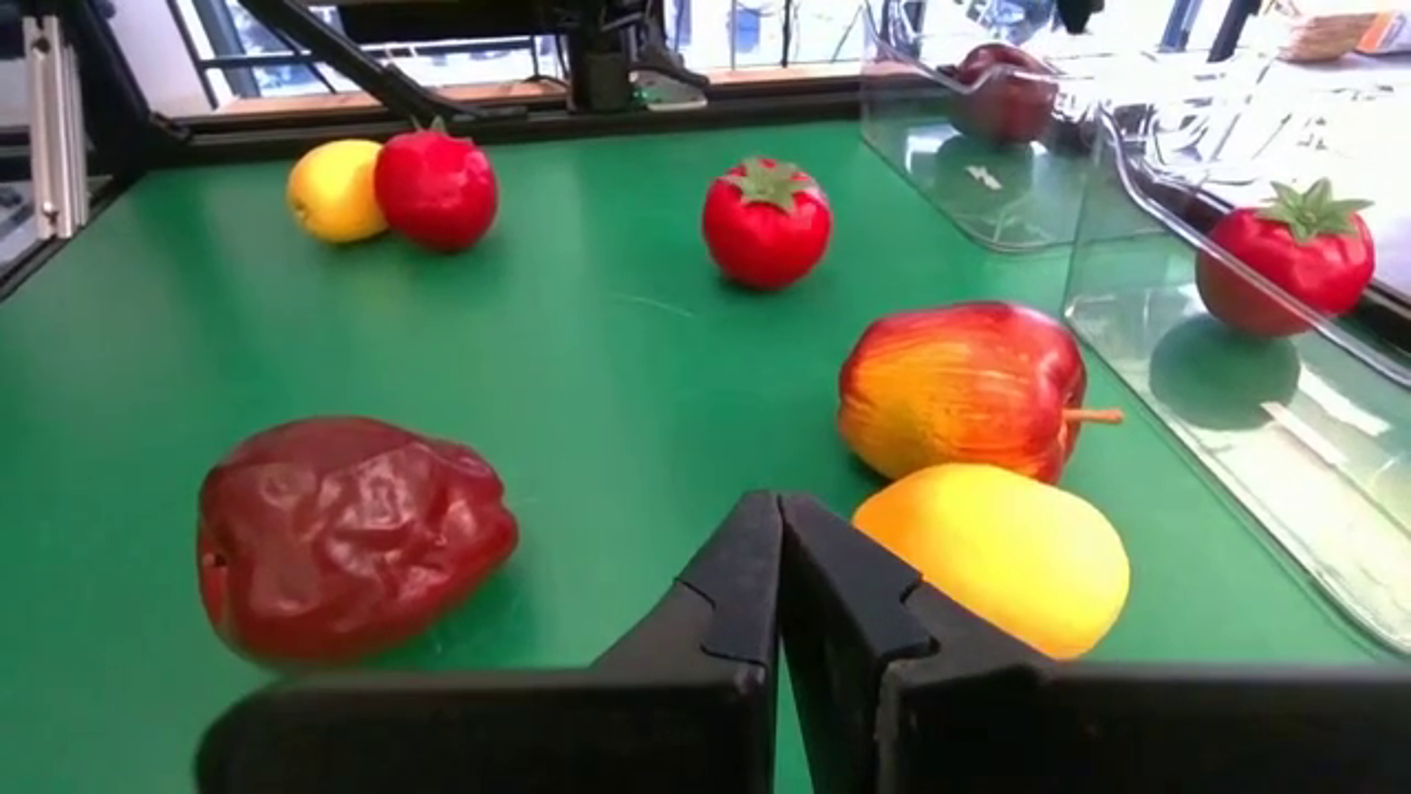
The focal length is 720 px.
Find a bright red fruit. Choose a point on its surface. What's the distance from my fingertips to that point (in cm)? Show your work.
Where the fingertips would meet: at (788, 523), depth ≈ 10.9 cm
Bright red fruit: at (433, 175), depth ≈ 39.9 cm
Ahead = object depth − fingertip depth = 39.9 − 10.9 = 29.0 cm
Right of the fingertips ≈ -17.0 cm
Down from the fingertips ≈ -14.5 cm
Total distance = √(ahead² + right² + down²) = √(29.0² + (-17.0)² + (-14.5)²) = 36.6 cm
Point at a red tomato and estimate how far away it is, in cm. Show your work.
Position in the image: (766, 221)
Opposite edges: (767, 159), (767, 287)
Size in the image = 287 − 159 = 128 px
Real size ≈ 6.7 cm
Depth = focal length × real size ÷ size in the image = 720 × 6.7 ÷ 128 = 37.7 cm
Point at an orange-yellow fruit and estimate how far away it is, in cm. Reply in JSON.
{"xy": [1006, 541], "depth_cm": 20.1}
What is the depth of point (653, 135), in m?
0.62
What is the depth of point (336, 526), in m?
0.19
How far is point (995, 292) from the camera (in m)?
0.40
